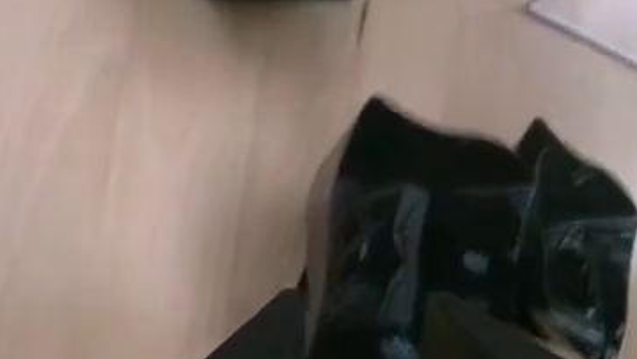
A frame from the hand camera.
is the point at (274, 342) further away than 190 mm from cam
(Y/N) N.
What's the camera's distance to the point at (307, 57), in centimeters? 22.7 cm.
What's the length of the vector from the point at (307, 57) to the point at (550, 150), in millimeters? 105 mm.
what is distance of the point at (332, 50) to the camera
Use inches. 9.2 in.
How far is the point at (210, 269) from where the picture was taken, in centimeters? 19.0 cm.
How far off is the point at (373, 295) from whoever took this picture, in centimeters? 16.6 cm.
